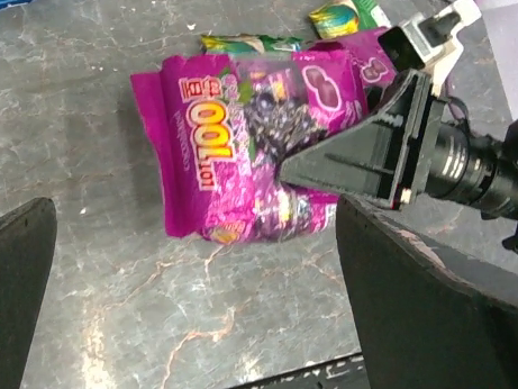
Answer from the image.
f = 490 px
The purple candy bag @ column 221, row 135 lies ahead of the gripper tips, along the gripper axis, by 13.7 cm.
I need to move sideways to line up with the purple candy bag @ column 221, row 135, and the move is 1.8 cm right.
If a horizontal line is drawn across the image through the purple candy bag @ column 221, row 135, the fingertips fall below it.
